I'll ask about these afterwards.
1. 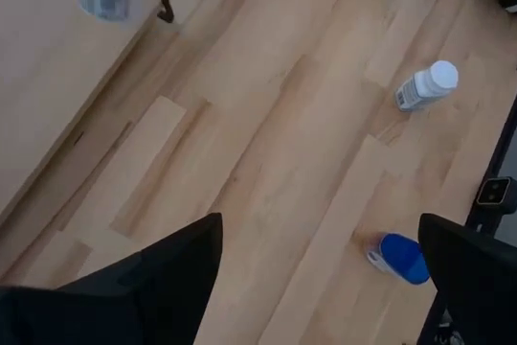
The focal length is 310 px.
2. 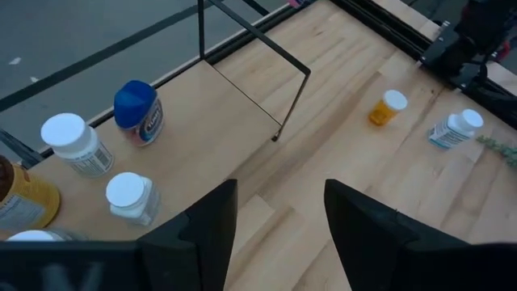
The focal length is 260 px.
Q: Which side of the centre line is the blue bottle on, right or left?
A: left
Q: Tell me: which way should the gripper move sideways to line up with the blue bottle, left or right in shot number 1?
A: right
